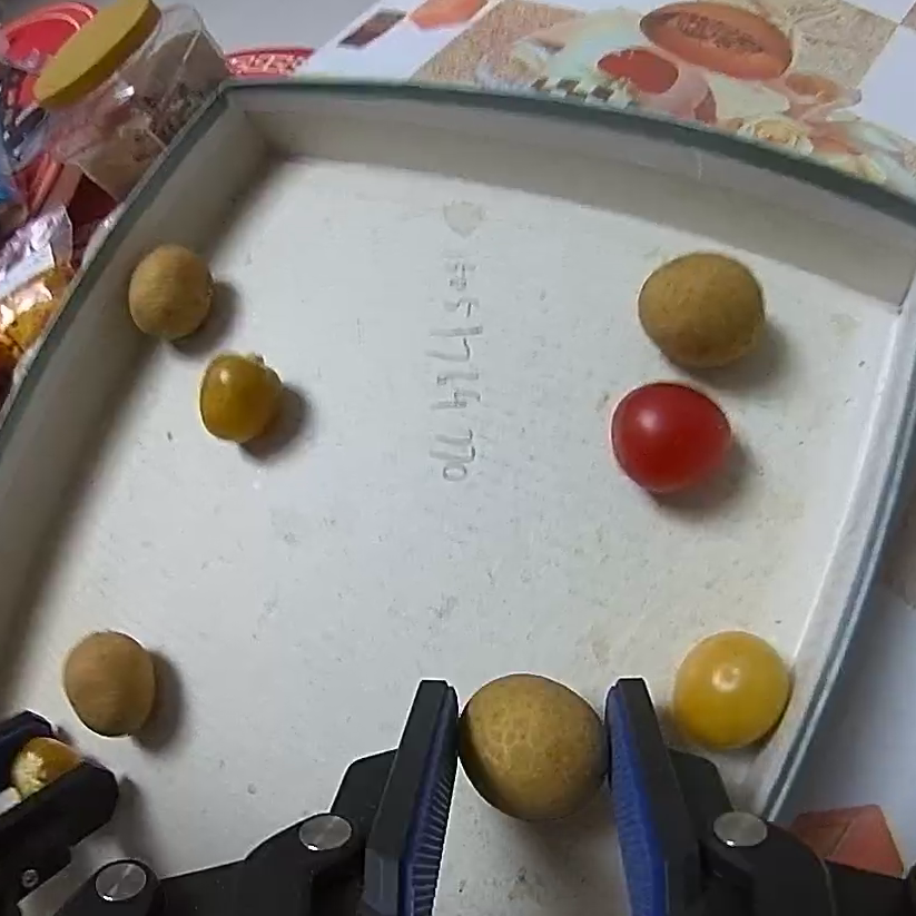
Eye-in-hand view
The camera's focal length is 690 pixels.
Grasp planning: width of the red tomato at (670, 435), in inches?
Something like 0.9 inches.
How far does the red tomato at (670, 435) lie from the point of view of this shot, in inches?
The red tomato at (670, 435) sits about 5.0 inches away.
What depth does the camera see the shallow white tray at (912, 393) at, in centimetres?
The camera is 10.9 centimetres from the shallow white tray at (912, 393).
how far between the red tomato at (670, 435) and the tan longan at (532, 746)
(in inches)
It's about 2.4 inches.
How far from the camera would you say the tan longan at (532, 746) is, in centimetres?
That's 10.8 centimetres.
